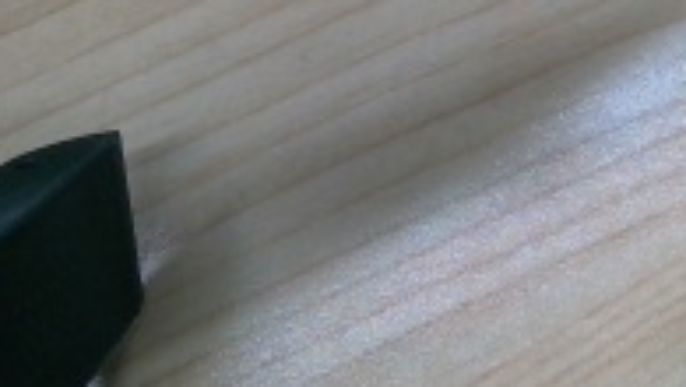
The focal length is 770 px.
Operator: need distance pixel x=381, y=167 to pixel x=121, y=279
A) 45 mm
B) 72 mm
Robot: A
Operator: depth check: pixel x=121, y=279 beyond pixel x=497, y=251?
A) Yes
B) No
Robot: B
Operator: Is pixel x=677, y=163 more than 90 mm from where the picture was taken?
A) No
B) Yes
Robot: B
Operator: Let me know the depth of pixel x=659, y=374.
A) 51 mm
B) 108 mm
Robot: B
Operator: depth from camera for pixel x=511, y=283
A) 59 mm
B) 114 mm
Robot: B
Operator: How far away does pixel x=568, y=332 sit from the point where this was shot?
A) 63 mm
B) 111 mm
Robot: B
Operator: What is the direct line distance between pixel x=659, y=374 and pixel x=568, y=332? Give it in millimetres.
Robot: 14 mm
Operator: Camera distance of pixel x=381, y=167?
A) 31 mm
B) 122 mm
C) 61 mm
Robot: B
